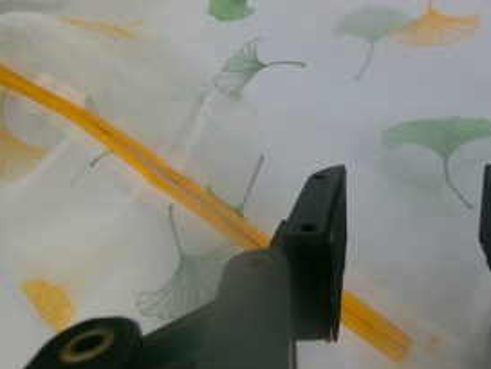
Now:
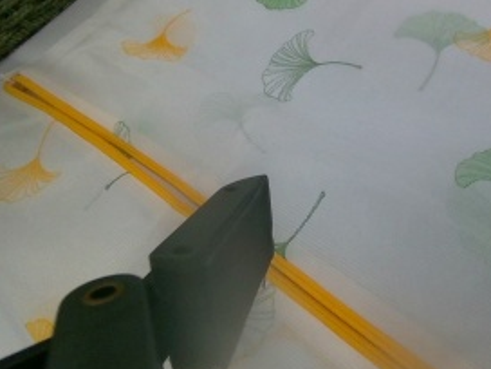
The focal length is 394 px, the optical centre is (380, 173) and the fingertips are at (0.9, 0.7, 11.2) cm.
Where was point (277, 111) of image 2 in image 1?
[231, 108]
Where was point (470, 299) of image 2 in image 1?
[394, 243]
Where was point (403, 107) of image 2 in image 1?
[341, 94]
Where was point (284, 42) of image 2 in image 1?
[235, 51]
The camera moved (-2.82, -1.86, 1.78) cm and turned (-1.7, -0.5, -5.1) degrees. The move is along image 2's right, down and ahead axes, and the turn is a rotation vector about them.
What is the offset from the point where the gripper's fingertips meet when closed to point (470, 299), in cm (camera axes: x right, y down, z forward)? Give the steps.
Same point in image 1: (394, 243)
Lens distortion: small
Corrected for the turn = (394, 243) rotated by (1.7, 0.5, 5.1) degrees = (392, 232)
Disparity in x = 392 - 470 = -78 px
Pixels from centre = 392 - 380 = 12 px
Depth = (focal length * move right - pixels from centre * move ahead) / disparity = (394 * (-2.82) - 12 * 1.78) / (-78) = (-1111.08 - 21.36) / (-78) = -1132.44 / (-78) = 14.5 cm
Right of the camera = (x - centre x) * depth / focal length = (470 - 380) * 14.5 / 394 = 3.3 cm
Down from the camera = (y - centre y) * depth / focal length = (299 - 173) * 14.5 / 394 = 4.6 cm
From the fingertips = (right, down, depth) - fingertips = (3.3, 4.6, 14.5) - (0.9, 0.7, 11.2) = (2.4, 3.9, 3.3) cm
Is that point where the fingertips would close? no
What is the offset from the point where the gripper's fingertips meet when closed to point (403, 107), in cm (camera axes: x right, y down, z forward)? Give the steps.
Same point in image 1: (341, 94)
Lens distortion: small
Corrected for the turn = (341, 94) rotated by (1.7, 0.5, 5.1) degrees = (352, 79)
Disparity in x = 352 - 403 = -51 px
Pixels from centre = 352 - 380 = -28 px
Depth = (focal length * move right - pixels from centre * move ahead) / disparity = (394 * (-2.82) - (-28) * 1.78) / (-51) = (-1111.08 - (-49.84)) / (-51) = -1061.24 / (-51) = 20.8 cm
Right of the camera = (x - centre x) * depth / focal length = (403 - 380) * 20.8 / 394 = 1.2 cm
Down from the camera = (y - centre y) * depth / focal length = (107 - 173) * 20.8 / 394 = -3.5 cm
From the fingertips = (right, down, depth) - fingertips = (1.2, -3.5, 20.8) - (0.9, 0.7, 11.2) = (0.3, -4.2, 9.6) cm
Is that point where the fingertips would close? no
